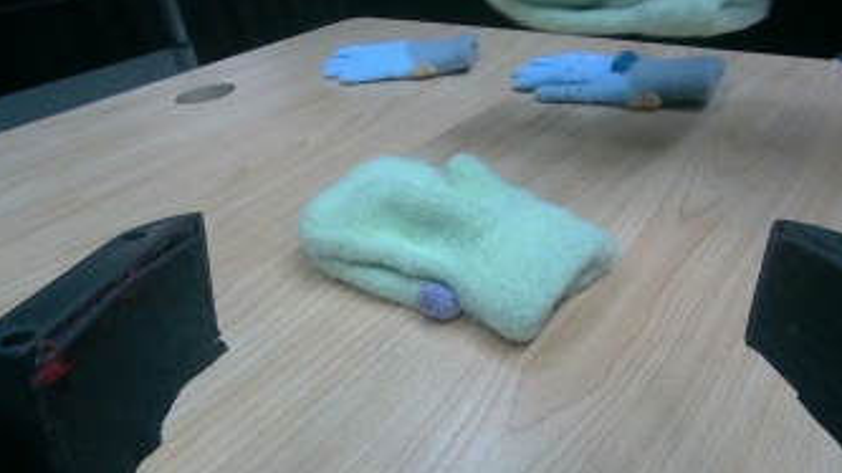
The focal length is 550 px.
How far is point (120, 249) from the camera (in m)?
0.078
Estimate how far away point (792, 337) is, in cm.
7.9
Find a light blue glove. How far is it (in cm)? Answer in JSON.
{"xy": [395, 59], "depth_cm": 44.7}
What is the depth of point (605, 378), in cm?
16.5
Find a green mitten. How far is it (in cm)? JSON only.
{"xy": [415, 231], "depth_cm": 20.9}
